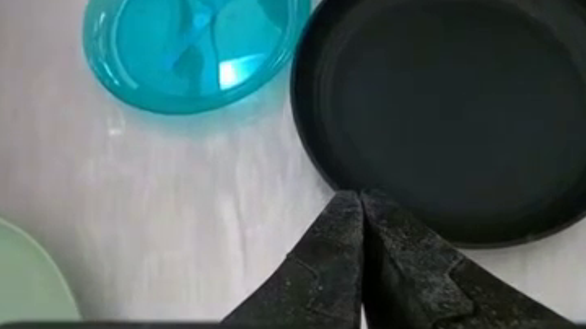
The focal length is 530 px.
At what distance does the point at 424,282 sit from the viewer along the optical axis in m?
0.07

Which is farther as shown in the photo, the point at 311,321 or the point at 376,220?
the point at 376,220

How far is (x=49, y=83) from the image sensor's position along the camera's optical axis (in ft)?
1.18

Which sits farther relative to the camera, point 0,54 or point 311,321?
point 0,54

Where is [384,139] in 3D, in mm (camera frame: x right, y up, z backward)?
(54, 15, -305)

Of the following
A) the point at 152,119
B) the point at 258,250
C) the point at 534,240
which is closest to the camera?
the point at 534,240

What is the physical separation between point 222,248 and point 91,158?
0.10m

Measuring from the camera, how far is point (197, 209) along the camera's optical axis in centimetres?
31.4

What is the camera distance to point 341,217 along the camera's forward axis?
0.305 ft

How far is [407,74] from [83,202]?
21.2cm

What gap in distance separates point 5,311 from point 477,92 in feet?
0.98

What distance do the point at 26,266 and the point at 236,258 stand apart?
0.12 metres

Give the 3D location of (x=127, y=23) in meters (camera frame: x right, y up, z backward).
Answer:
(-0.115, 0.098, -0.366)

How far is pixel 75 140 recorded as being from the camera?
13.47 inches

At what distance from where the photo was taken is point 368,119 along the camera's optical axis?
1.019ft

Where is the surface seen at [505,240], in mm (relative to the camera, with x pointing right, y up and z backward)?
(106, -38, -261)

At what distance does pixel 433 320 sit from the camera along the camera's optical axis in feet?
0.20

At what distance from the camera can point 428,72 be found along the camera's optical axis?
317 mm

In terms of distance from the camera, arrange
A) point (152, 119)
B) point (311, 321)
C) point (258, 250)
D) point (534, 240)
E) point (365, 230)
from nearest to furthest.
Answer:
1. point (311, 321)
2. point (365, 230)
3. point (534, 240)
4. point (258, 250)
5. point (152, 119)

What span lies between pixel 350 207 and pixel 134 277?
23.6 centimetres

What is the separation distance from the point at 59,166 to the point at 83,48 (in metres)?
0.08

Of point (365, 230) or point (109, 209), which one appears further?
point (109, 209)

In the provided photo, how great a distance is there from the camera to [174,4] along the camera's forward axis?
36.7 centimetres
